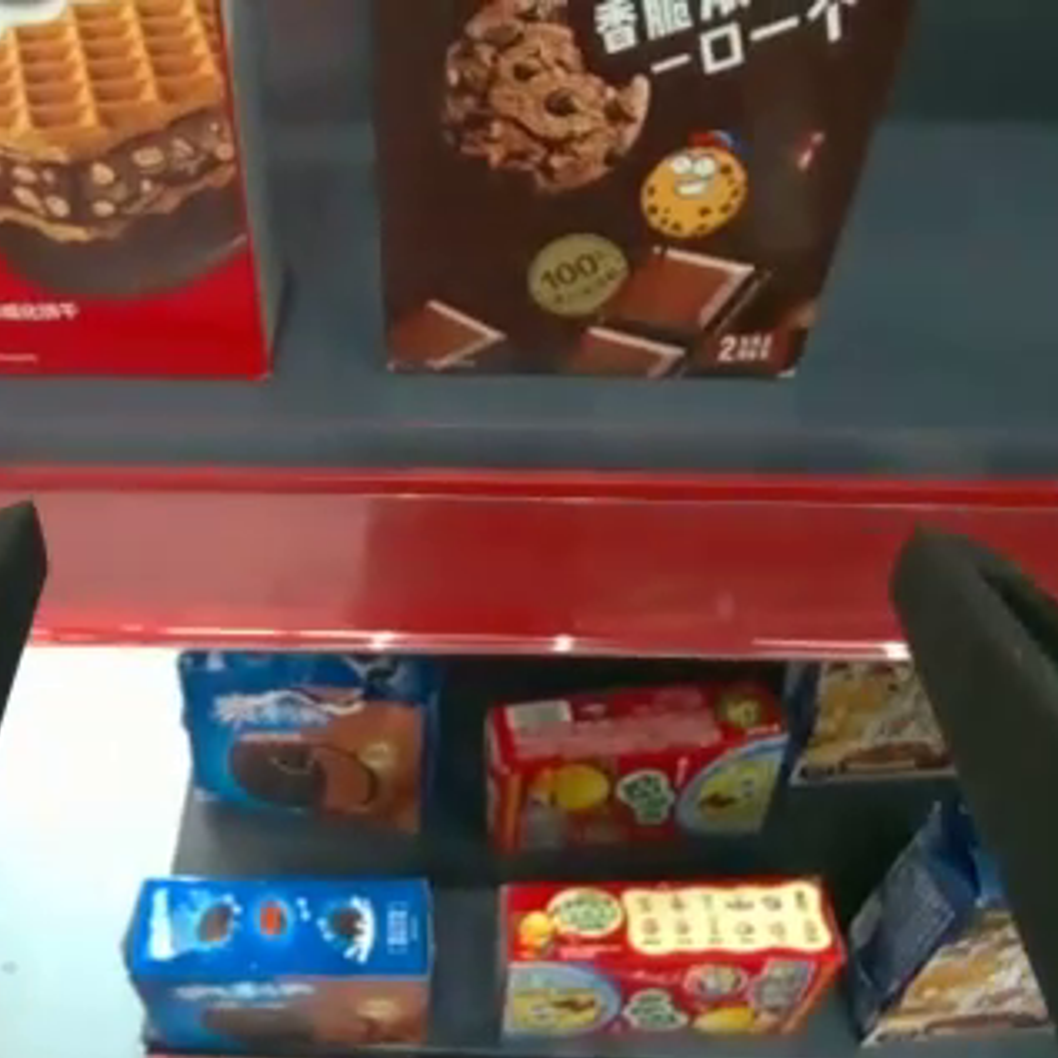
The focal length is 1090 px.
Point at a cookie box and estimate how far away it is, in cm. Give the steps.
Pixel: (282, 966)
Edges: (128, 964), (428, 964)
Size in pixels = 428 - 128 = 300 px
Actual size: about 13.4 cm
Depth = focal length * actual size / size in pixels = 1090 * 13.4 / 300 = 48.7 cm
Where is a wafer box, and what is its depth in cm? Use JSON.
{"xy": [5, 148], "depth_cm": 20.6}
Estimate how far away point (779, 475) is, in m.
0.227
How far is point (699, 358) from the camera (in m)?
0.236
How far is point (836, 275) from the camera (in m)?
0.263
